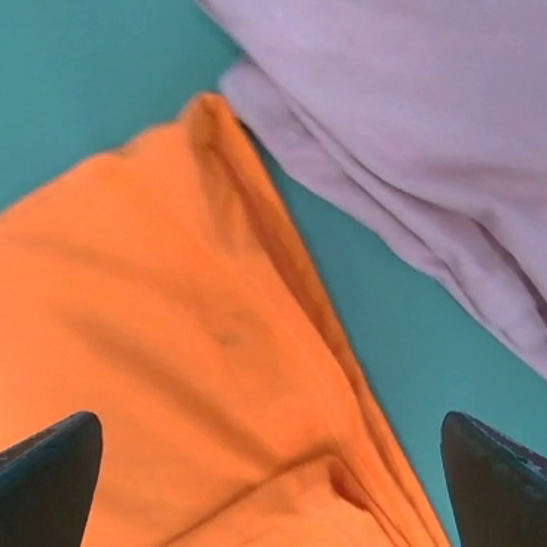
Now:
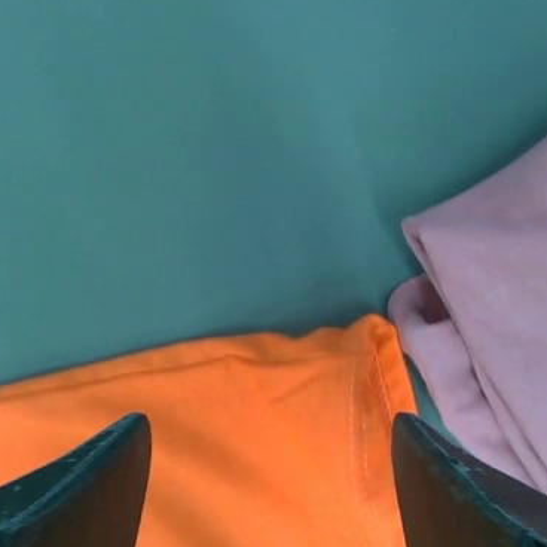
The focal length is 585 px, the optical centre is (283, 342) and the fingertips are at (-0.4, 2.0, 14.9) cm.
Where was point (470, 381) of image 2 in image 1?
[291, 121]
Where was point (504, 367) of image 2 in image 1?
[302, 86]
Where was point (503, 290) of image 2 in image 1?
[276, 10]
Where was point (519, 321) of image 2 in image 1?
[300, 37]
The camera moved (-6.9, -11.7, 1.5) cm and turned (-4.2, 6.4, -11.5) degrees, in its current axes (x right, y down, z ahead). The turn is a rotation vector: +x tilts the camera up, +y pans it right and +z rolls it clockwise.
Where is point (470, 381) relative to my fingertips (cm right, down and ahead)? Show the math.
Same point in image 1: (291, 121)
Lens distortion: small
Without the rotation = (291, 121) rotated by (4.2, -6.4, 11.5) degrees = (275, 70)
Disparity in y = 70 − 381 = -311 px
Pixels from centre = 70 − 342 = -272 px
Depth = (focal length × move down − pixels from centre × move ahead) ÷ disparity = (585 × (-11.7) − (-272) × 1.5) ÷ (-311) = (-6844.5 − (-408)) ÷ (-311) = -6436.5 ÷ (-311) = 20.7 cm
Right of the camera = (x − centre x) × depth ÷ focal length = (470 − 283) × 20.7 ÷ 585 = 6.6 cm
Down from the camera = (y − centre y) × depth ÷ focal length = (381 − 342) × 20.7 ÷ 585 = 1.4 cm
From the fingertips = (right, down, depth) − fingertips = (6.6, 1.4, 20.7) − (-0.4, 2.0, 14.9) = (7.0, -0.6, 5.8) cm
Between the fingers? no
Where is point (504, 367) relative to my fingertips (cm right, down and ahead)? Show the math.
Same point in image 1: (302, 86)
Lens distortion: small
Without the rotation = (302, 86) rotated by (4.2, -6.4, 11.5) degrees = (293, 37)
Disparity in y = 37 − 367 = -330 px
Pixels from centre = 37 − 342 = -305 px
Depth = (focal length × move down − pixels from centre × move ahead) ÷ disparity = (585 × (-11.7) − (-305) × 1.5) ÷ (-330) = (-6844.5 − (-457.5)) ÷ (-330) = -6387 ÷ (-330) = 19.4 cm
Right of the camera = (x − centre x) × depth ÷ focal length = (504 − 283) × 19.4 ÷ 585 = 7.3 cm
Down from the camera = (y − centre y) × depth ÷ focal length = (367 − 342) × 19.4 ÷ 585 = 0.8 cm
From the fingertips = (right, down, depth) − fingertips = (7.3, 0.8, 19.4) − (-0.4, 2.0, 14.9) = (7.7, -1.2, 4.5) cm
Between the fingers? no
